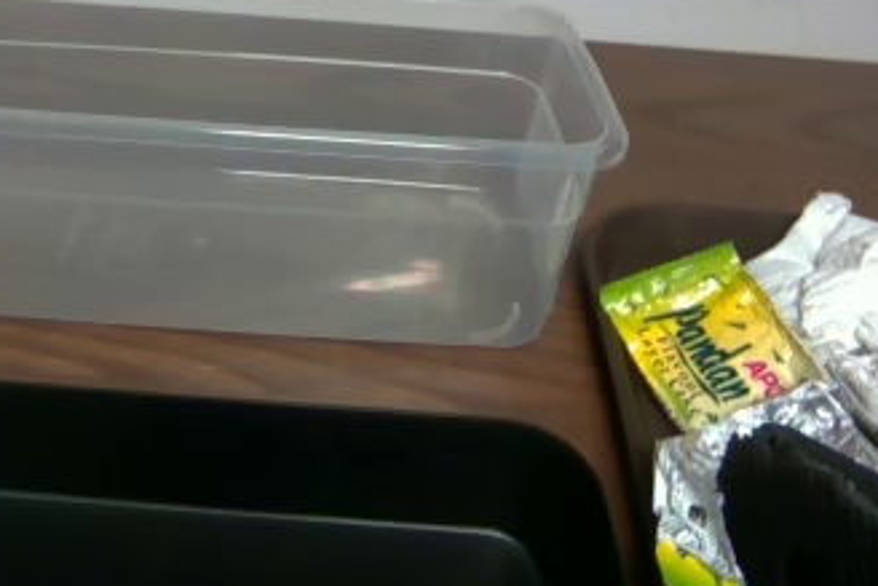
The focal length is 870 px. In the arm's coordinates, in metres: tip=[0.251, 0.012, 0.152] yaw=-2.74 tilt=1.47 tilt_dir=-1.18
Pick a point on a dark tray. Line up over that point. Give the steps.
Dark tray: pixel (132, 515)
Where the gripper would land: below the picture
Gap right in the picture ≈ -0.046 m
Gap up in the picture ≈ 0.111 m
Picture right, in the arm's axes = (cos(yaw), sin(yaw)) = (cos(-2.74), sin(-2.74)) = (-0.920, -0.391)
Picture up, in the arm's axes = (-sin(yaw), cos(yaw)) = (0.391, -0.920)
Move = gap right * picture right + gap up * picture up = -0.046 * (-0.920, -0.391) + 0.111 * (0.391, -0.920) = (0.086, -0.084) m
Goal = tip + move = (0.251, 0.012) + (0.086, -0.084) = (0.337, -0.072) m
Length of the move = sqrt(0.086^2 + (-0.084)^2) = 0.120 m
Lined up already (within 0.02 m)? 0.120 >= 0.02, so no
